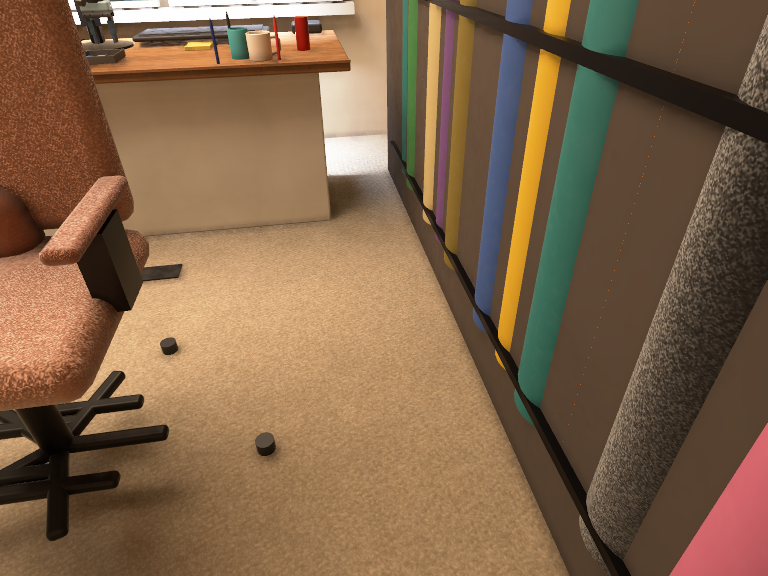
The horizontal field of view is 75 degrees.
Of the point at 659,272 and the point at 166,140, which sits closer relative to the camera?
the point at 659,272

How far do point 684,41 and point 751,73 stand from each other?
0.124 m

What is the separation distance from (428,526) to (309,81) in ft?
5.623

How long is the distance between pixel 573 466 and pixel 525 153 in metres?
0.646

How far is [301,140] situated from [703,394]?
1901mm

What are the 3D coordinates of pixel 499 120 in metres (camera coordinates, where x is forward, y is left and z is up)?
(1.132, -0.263, 0.382)

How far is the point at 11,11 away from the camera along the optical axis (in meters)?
0.881

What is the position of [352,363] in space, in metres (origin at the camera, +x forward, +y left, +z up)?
(1.601, 0.102, -0.243)

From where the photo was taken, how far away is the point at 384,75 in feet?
10.736

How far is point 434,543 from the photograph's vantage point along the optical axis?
1.119m

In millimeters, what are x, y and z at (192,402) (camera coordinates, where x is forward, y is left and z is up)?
(1475, 569, -340)

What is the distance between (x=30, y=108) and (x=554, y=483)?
1.324 meters

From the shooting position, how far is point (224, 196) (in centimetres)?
226.4

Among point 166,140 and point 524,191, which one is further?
point 166,140

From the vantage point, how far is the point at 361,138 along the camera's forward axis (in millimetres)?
3426

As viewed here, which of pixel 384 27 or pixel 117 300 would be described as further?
pixel 384 27

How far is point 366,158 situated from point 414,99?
1099mm

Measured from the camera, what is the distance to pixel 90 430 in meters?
1.395

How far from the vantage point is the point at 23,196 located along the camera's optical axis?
41.90 inches

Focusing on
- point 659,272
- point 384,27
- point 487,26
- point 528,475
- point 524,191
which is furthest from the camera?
point 384,27

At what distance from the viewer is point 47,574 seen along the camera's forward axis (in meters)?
1.077

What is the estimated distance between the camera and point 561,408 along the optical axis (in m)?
1.015

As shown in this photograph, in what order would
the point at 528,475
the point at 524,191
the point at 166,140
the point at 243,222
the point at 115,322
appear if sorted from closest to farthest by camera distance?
the point at 115,322 → the point at 524,191 → the point at 528,475 → the point at 166,140 → the point at 243,222
